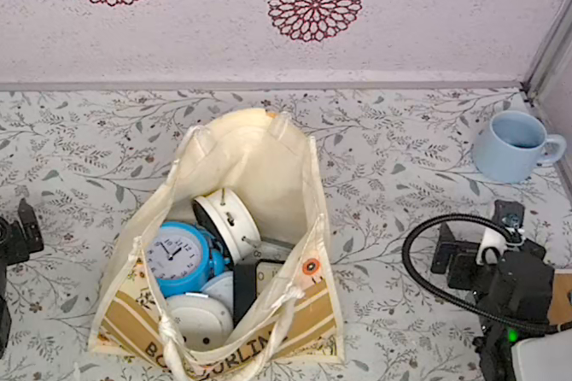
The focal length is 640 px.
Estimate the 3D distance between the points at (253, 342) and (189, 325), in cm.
8.4
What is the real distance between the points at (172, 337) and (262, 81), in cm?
72.2
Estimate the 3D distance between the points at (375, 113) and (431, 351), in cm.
45.8
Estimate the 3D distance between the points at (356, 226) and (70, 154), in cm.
51.0
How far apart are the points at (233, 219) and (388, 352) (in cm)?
29.8
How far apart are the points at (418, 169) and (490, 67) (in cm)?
29.8
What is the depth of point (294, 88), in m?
1.254
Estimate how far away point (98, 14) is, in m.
1.148
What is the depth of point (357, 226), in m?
1.038
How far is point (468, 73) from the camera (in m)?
1.262
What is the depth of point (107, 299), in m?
0.783
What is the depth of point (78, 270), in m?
0.988
